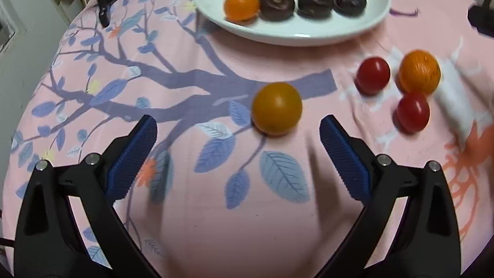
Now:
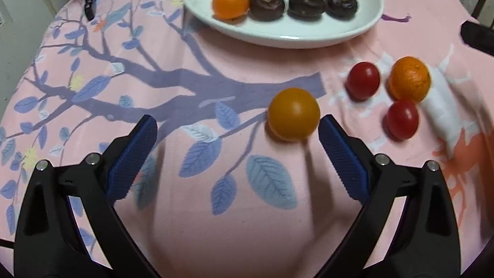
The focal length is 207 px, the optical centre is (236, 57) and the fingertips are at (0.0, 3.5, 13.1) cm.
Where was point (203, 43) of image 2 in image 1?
[217, 45]
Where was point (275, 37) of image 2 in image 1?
[286, 36]
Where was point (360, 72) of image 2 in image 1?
[369, 67]
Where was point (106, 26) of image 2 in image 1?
[121, 32]
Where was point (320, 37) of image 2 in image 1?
[330, 34]
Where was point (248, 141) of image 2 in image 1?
[261, 136]
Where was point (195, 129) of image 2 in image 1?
[209, 127]
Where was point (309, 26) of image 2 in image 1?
[318, 24]
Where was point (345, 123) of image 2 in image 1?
[355, 118]
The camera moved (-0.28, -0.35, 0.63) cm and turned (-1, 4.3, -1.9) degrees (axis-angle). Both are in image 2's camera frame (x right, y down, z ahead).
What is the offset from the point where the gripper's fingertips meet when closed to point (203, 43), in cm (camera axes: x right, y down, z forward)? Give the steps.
Same point in image 1: (217, 45)
Lens distortion: small
With the camera's turn undone = (217, 45) rotated by (1, -4.3, 1.9) degrees = (202, 40)
Disparity in y = 40 - 43 = -3 px, too small to triangulate
Depth ≈ 20.5 cm
Right of the camera = (x - centre x) × depth / focal length = (203 - 236) × 20.5 / 207 = -3.3 cm
Down from the camera = (y - centre y) × depth / focal length = (43 - 57) × 20.5 / 207 = -1.4 cm
Offset = (right, down, depth) - fingertips = (-3.3, -1.4, 20.5) - (0.0, 3.5, 13.1) = (-3.3, -4.9, 7.4) cm
If I closed now, would that point be between the fingertips? no
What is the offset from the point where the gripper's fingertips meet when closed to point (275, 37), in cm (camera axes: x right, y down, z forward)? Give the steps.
Same point in image 1: (286, 36)
Lens distortion: small
With the camera's turn undone = (286, 36) rotated by (1, -4.3, 1.9) degrees = (271, 34)
Disparity in x = 271 - 275 = -4 px, too small to triangulate
Depth ≈ 15.6 cm
Right of the camera = (x - centre x) × depth / focal length = (275 - 236) × 15.6 / 207 = 2.9 cm
Down from the camera = (y - centre y) × depth / focal length = (37 - 57) × 15.6 / 207 = -1.5 cm
Offset = (right, down, depth) - fingertips = (2.9, -1.5, 15.6) - (0.0, 3.5, 13.1) = (2.9, -5.0, 2.5) cm
If I closed now, would that point be between the fingertips? no
